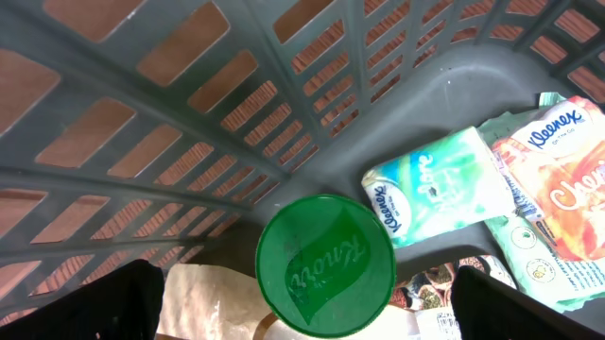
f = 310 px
Estimate the distance from the camera to the point at [258, 188]. I need it in mm. ~197 mm
What's the depth of the point at [312, 180] in this frame? I need it in mm. ~225 mm
Where along the depth axis is the point at [475, 79], counting from the camera? I need it in mm. ~217 mm
What's the distance to the point at [327, 147] from the camera position? I need it in mm. ~217 mm
closer to camera: the point at [438, 324] or the point at [296, 101]? the point at [296, 101]
Estimate the camera's range to the point at [482, 128]. I need it in mm. ~204 mm
How far would I have to move to get from the point at [312, 180] to the point at [258, 188] in a straight line? I need it in mm. ~45 mm
